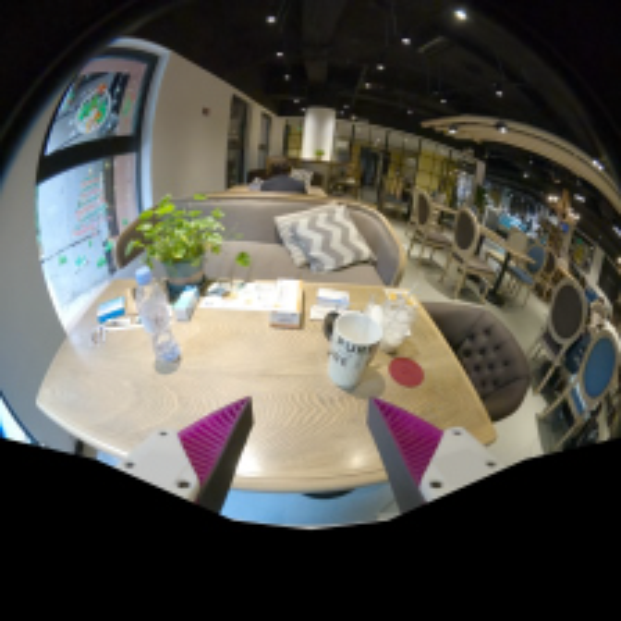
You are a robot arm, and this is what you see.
1. In a left-right flipped copy of this picture, which side would the leafy green plant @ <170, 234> be on relative to the cup, left or right?
right
2. If the leafy green plant were pushed to the left in the image, would it end up nearer the photo's centre?
no
3. Which would be easier to squeeze onto a nearly full shelf, the zigzag pillow @ <328, 239> or the cup?
the cup
4. Sweeping a ruler's edge bottom-to-top across the picture, which object does it meet first, the leafy green plant or the cup?
the cup
5. Which would take less wrapping paper to cover completely, the zigzag pillow @ <328, 239> or the cup?
the cup
